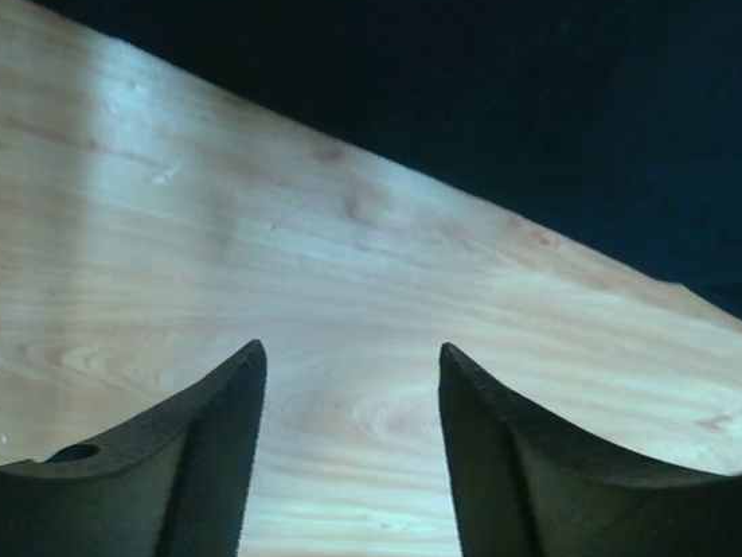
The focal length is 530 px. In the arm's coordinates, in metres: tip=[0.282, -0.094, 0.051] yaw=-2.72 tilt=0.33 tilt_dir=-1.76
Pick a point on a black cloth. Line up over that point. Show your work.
Black cloth: at (592, 94)
Where the gripper would land: (328, 276)
Offset right in the image ≈ 0.082 m
Offset up in the image ≈ 0.060 m
Image right, in the arm's axes = (cos(yaw), sin(yaw)) = (cos(-2.72), sin(-2.72)) = (-0.912, -0.409)
Image up, in the arm's axes = (-sin(yaw), cos(yaw)) = (0.409, -0.912)
Move = offset right * image right + offset up * image up = 0.082 * (-0.912, -0.409) + 0.060 * (0.409, -0.912) = (-0.050, -0.088) m
New position = tip + move = (0.282, -0.094) + (-0.050, -0.088) = (0.232, -0.182) m
Length of the move = sqrt((-0.050)^2 + (-0.088)^2) = 0.101 m
Lined up before moving (within 0.02 m)? 0.101 >= 0.02, so no
